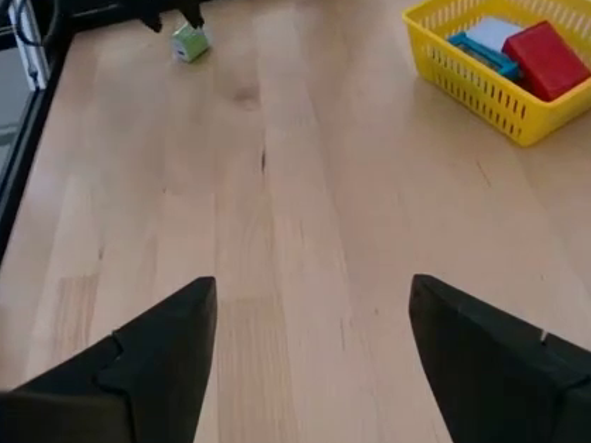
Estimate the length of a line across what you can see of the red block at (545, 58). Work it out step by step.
Real size ≈ 3.9 cm
Opposite edges: (523, 74), (566, 45)
Size in pixels = √((566 - 523)² + (74 - 45)²) = 52 px
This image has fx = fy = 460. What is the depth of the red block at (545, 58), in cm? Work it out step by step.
Depth = focal length · real size / size in pixels = 460 · 3.9 / 52 = 34.5 cm
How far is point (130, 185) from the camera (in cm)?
40.5
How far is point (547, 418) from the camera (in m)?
0.061
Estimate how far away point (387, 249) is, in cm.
32.0
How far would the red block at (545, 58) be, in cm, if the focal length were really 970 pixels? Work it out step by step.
Depth = focal length · real size / size in pixels = 970 · 3.9 / 52 = 72.8 cm
